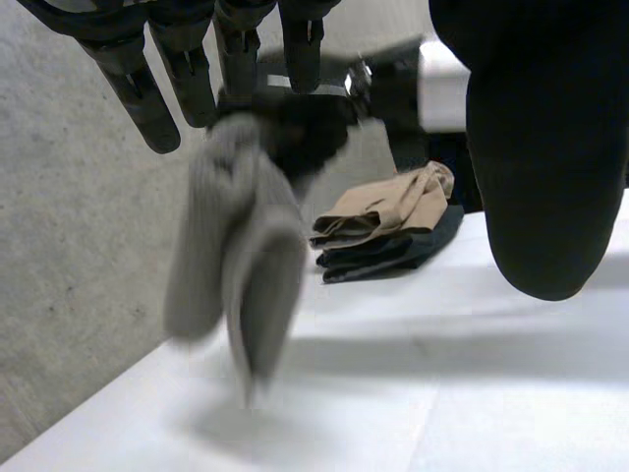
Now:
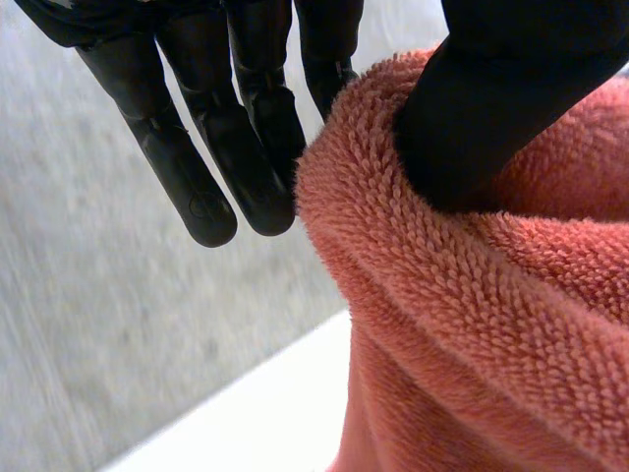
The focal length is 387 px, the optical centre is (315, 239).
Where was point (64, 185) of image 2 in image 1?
out of view
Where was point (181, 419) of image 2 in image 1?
[116, 378]
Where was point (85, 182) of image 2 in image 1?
out of view
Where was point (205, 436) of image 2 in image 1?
[140, 391]
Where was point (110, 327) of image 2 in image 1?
[35, 305]
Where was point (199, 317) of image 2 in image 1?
[124, 286]
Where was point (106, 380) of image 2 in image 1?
[38, 353]
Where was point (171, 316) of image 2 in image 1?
[96, 288]
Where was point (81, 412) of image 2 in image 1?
[16, 384]
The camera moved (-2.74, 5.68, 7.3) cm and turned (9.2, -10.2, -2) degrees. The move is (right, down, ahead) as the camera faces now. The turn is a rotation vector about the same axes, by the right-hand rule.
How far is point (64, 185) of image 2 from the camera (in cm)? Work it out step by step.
Same point in image 1: out of view, so can't triangulate
Depth by eye ≈ 53.9 cm
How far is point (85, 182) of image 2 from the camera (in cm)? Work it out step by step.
Same point in image 1: out of view, so can't triangulate
Depth by eye ≈ 55.9 cm
